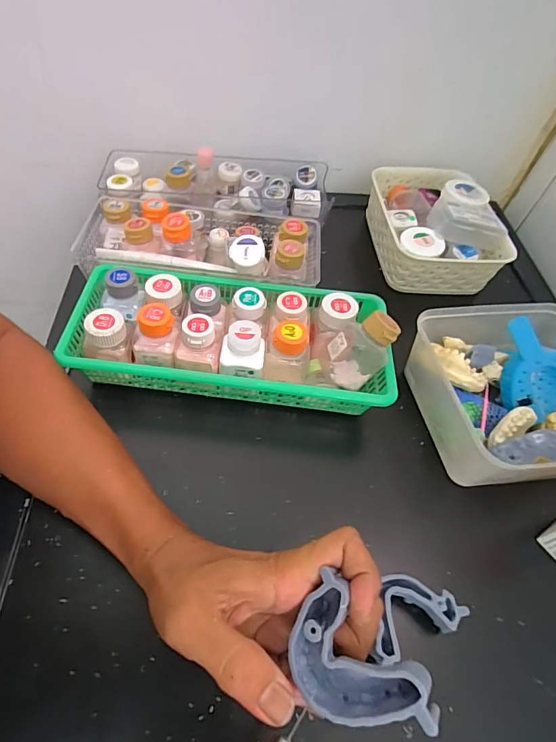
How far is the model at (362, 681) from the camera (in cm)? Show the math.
Opposite edges: (308, 594), (436, 735)
Real size ≈ 10.0 cm
Size in the image = √((436 - 308)² + (735 - 594)²) = 190 px
Focal length ≈ 410 px
Depth = focal length · real size / size in the image = 410 · 10.0 / 190 = 21.6 cm
